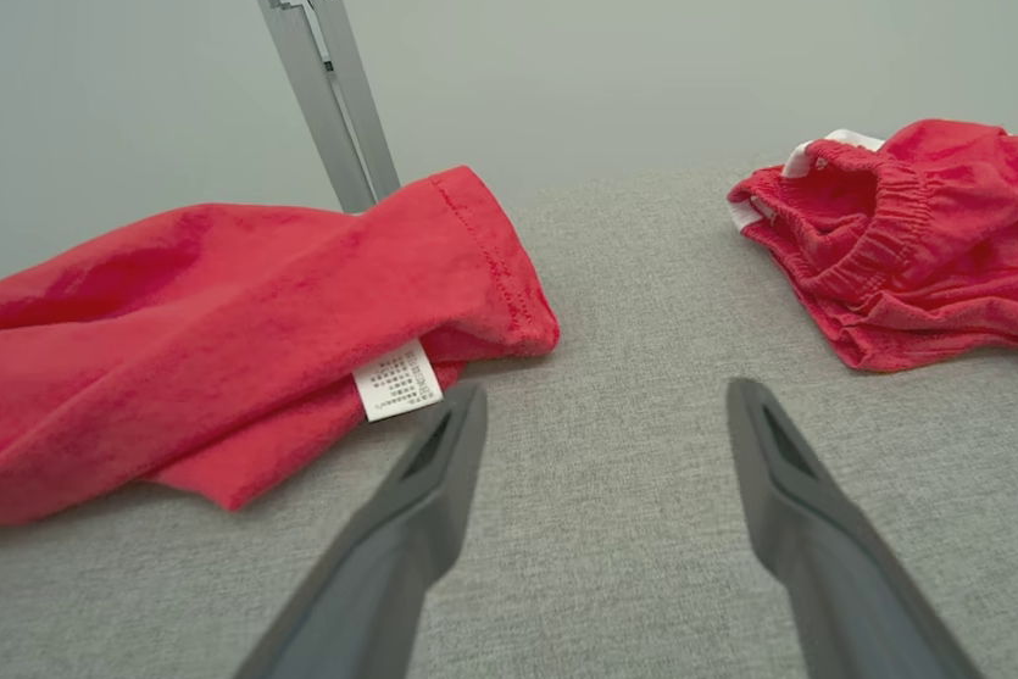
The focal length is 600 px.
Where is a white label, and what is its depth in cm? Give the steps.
Pixel: (396, 382)
Endpoints: (361, 396), (432, 368)
Size in the image = √((432 − 361)² + (396 − 368)²) = 76 px
Actual size ≈ 2.6 cm
Distance = focal length × actual size ÷ size in the image = 600 × 2.6 ÷ 76 = 20.5 cm
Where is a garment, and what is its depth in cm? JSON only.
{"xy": [960, 241], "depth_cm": 20.8}
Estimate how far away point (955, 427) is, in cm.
20.3
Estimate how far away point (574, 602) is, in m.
0.17
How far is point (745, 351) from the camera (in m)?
0.24
